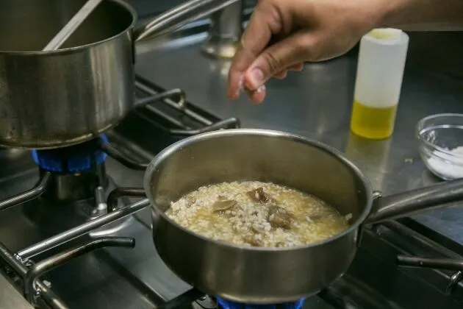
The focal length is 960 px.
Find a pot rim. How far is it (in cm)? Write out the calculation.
Pixel: (264, 133)
Edges: (148, 166), (372, 197)
Size in pixels = √((372 − 148)² + (197 − 166)²) = 226 px
True size ≈ 21.3 cm
Depth = focal length × true size ÷ size in pixels = 960 × 21.3 ÷ 226 = 90.5 cm
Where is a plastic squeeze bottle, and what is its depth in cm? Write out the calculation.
Pixel: (378, 82)
Edges: (370, 137), (387, 28)
Size in pixels = √((387 − 370)² + (137 − 28)²) = 110 px
True size ≈ 13.1 cm
Depth = focal length × true size ÷ size in pixels = 960 × 13.1 ÷ 110 = 114.3 cm
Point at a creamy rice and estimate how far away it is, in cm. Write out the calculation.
Pixel: (256, 214)
Edges: (170, 208), (347, 223)
Size in pixels = √((347 − 170)² + (223 − 208)²) = 178 px
True size ≈ 17.1 cm
Depth = focal length × true size ÷ size in pixels = 960 × 17.1 ÷ 178 = 92.2 cm
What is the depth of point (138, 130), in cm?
122.5
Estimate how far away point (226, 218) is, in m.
0.91
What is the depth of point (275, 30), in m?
0.93
